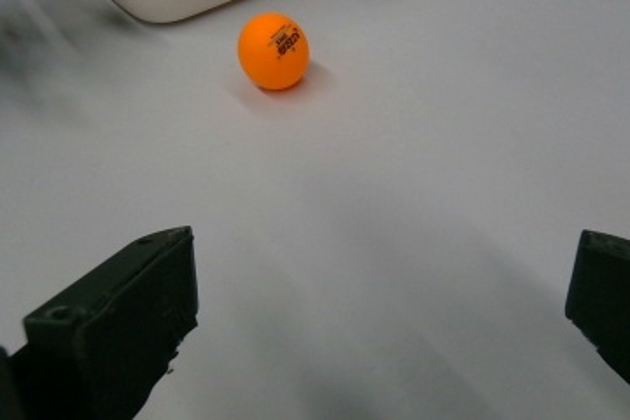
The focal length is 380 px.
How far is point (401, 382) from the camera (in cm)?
12.6
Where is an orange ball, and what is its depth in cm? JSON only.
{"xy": [272, 42], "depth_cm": 19.8}
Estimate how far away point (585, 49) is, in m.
0.24
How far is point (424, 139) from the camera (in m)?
0.20
